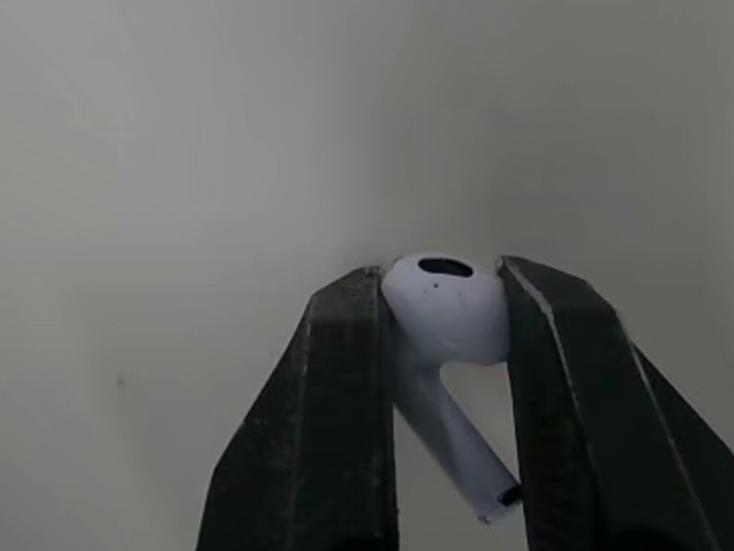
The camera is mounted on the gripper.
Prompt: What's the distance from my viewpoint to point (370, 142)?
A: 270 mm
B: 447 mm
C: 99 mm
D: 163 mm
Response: C

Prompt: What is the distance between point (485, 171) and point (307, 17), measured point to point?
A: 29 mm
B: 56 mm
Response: A

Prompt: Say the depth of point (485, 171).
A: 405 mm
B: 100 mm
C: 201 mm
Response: B

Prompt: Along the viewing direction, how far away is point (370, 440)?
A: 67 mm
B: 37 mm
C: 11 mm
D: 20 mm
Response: A

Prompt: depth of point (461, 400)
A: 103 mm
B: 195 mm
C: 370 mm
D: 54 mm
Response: A

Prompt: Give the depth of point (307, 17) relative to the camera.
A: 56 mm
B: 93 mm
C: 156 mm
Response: B

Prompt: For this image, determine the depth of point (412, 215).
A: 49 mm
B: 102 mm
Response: B

